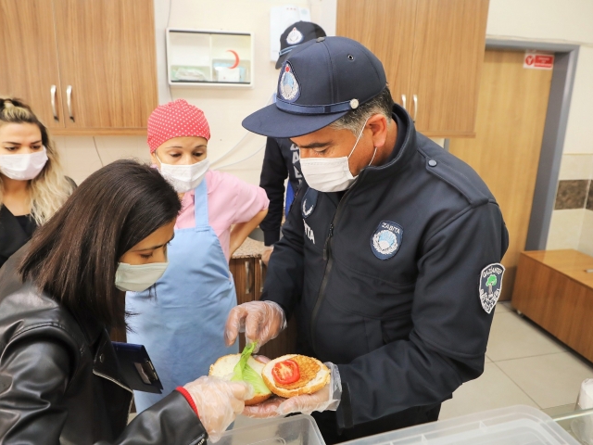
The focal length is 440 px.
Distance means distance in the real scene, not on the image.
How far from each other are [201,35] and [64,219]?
205 centimetres

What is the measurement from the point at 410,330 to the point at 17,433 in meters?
0.85

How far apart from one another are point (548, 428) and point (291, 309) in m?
0.75

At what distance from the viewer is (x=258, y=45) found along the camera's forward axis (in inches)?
107

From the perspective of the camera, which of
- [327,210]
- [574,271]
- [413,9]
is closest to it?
[327,210]

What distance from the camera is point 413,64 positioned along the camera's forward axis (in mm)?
2574

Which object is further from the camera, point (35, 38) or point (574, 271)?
point (574, 271)

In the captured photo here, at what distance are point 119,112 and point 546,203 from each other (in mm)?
3217

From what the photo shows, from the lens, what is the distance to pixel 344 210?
1147mm

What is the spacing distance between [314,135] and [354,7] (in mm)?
1705

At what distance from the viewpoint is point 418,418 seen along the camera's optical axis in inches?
47.7

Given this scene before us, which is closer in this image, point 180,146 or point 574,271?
point 180,146

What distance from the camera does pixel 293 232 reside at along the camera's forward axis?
1.47m

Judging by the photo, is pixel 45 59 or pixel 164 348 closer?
pixel 164 348

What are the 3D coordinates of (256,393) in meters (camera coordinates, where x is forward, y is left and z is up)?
(1.00, 0.09, -0.39)

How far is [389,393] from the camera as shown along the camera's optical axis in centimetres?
101

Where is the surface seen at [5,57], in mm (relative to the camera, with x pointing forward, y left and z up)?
(2022, 1373, 774)

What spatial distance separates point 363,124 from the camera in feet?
3.30

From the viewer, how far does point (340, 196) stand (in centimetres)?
119

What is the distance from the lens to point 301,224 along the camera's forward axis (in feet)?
4.76

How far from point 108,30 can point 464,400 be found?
9.09 ft

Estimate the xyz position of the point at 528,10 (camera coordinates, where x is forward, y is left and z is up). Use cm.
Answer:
(317, -164, 150)

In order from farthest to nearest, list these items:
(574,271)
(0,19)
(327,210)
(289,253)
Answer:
(574,271) → (0,19) → (289,253) → (327,210)
